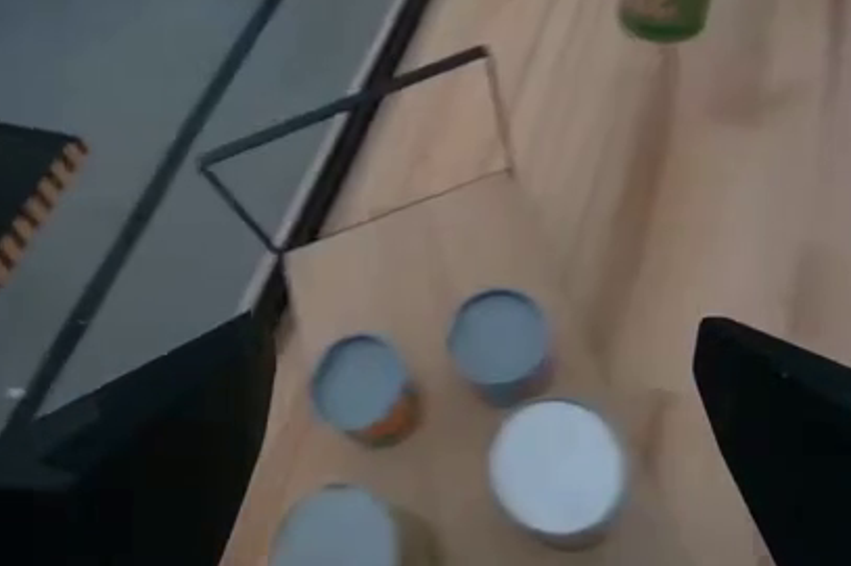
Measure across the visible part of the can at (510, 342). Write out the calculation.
Actual size ≈ 6.1 cm
Edges: (456, 364), (547, 328)
Size in the image = √((547 − 456)² + (364 − 328)²) = 98 px
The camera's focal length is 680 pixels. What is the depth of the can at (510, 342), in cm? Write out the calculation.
Distance from the camera = focal length × actual size ÷ size in the image = 680 × 6.1 ÷ 98 = 42.3 cm
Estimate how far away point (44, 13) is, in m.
2.41
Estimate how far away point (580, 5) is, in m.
0.68
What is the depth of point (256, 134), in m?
0.44
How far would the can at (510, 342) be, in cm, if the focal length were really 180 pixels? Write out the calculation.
Distance from the camera = focal length × actual size ÷ size in the image = 180 × 6.1 ÷ 98 = 11.2 cm
